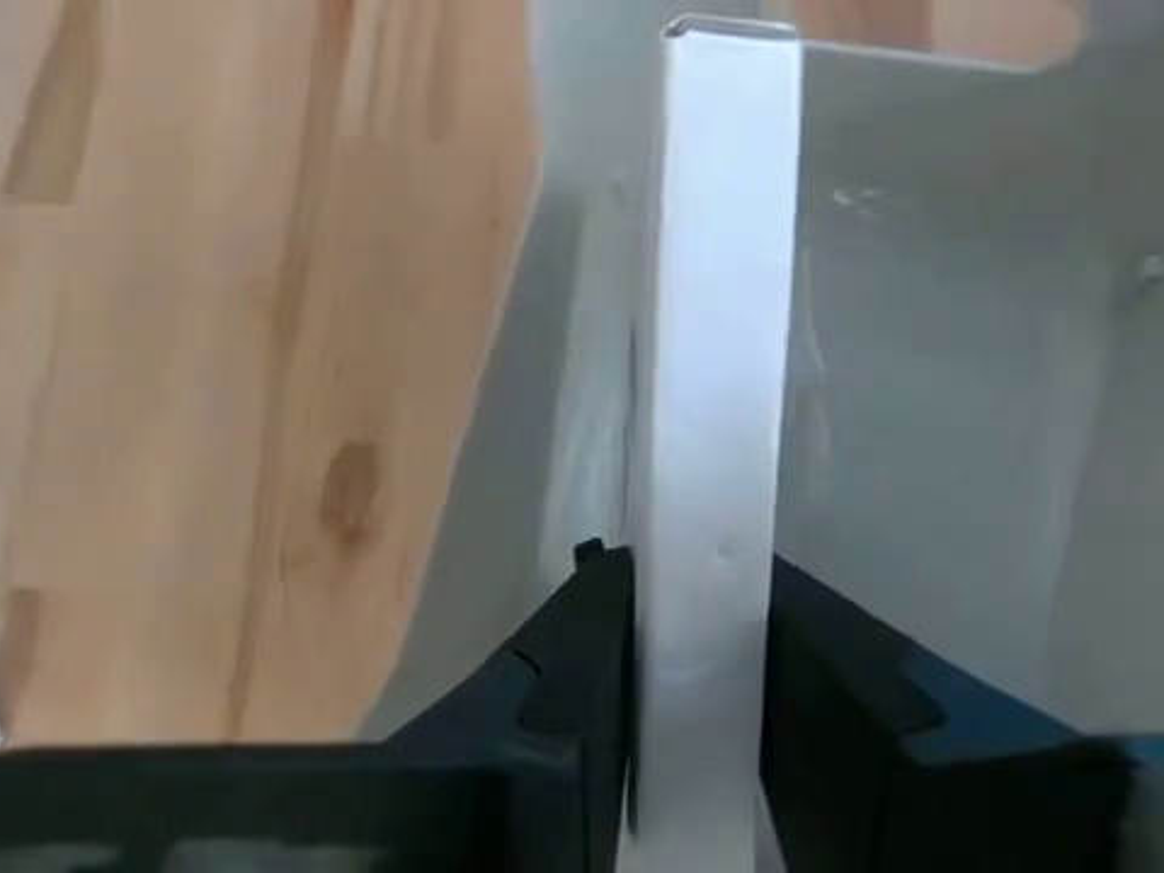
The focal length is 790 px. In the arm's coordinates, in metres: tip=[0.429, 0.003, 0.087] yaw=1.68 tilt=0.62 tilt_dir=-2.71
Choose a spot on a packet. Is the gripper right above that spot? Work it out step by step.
Packet: at (723, 292)
Going straight down, the gripper lands at: (691, 575)
Gap right in the image ≈ 0.009 m
Gap up in the image ≈ 0.025 m
Image right, in the arm's axes = (cos(yaw), sin(yaw)) = (cos(1.68), sin(1.68)) = (-0.109, 0.994)
Image up, in the arm's axes = (-sin(yaw), cos(yaw)) = (-0.994, -0.109)
Move = gap right * image right + gap up * image up = 0.009 * (-0.109, 0.994) + 0.025 * (-0.994, -0.109) = (-0.026, 0.006) m
Goal = tip + move = (0.429, 0.003) + (-0.026, 0.006) = (0.403, 0.009) m
Length of the move = sqrt((-0.026)^2 + 0.006^2) = 0.027 m
Lined up (within 0.02 m)? 0.027 >= 0.02, so no
